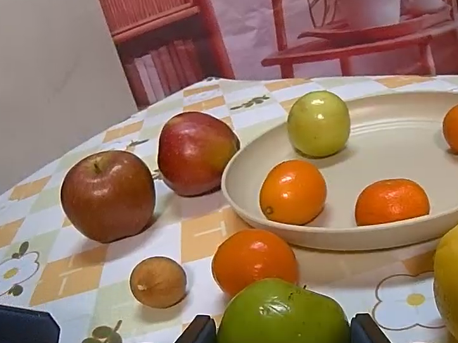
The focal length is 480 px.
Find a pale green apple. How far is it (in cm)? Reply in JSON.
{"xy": [319, 124], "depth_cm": 32.5}
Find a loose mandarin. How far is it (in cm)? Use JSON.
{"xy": [254, 262], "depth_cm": 21.0}
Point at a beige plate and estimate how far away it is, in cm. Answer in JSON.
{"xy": [407, 148], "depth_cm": 32.6}
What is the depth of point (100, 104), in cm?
121.8
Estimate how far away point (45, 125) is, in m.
1.224
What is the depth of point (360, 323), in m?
0.128
